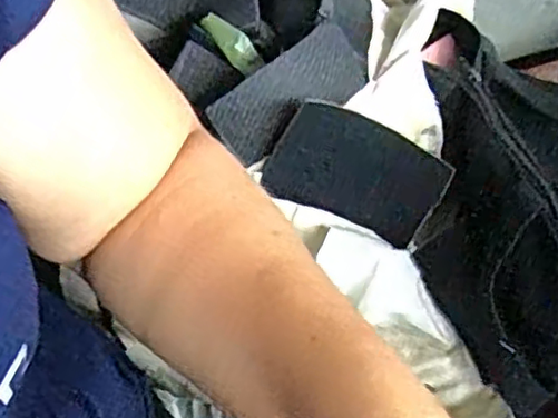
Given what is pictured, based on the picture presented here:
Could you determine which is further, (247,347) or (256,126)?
(256,126)

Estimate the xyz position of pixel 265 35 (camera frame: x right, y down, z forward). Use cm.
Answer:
(-0.9, -11.9, 49.2)

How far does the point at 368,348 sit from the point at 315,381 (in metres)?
0.02

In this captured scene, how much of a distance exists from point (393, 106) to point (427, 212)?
80 mm

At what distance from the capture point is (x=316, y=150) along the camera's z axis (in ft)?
1.51

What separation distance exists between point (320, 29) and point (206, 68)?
0.249 ft

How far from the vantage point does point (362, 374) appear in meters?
0.21

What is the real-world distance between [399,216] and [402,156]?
41mm

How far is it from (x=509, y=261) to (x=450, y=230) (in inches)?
1.63

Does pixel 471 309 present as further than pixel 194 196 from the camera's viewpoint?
Yes

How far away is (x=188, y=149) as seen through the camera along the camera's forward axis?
32.0 centimetres

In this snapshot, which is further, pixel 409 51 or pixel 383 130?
pixel 409 51

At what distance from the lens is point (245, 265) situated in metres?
0.27

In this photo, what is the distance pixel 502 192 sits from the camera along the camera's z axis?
17.41 inches

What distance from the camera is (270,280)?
0.26m

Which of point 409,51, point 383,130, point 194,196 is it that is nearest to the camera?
point 194,196

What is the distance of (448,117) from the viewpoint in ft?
1.61

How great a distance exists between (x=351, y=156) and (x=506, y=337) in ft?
0.50

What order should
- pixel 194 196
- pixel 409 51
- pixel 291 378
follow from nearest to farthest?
pixel 291 378, pixel 194 196, pixel 409 51

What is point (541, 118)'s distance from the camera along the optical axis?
509 millimetres

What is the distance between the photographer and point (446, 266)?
1.523 ft

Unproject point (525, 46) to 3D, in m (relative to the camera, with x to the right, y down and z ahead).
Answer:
(0.251, -0.166, 0.724)

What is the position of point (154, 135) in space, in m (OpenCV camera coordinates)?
(-0.051, -0.031, 0.299)
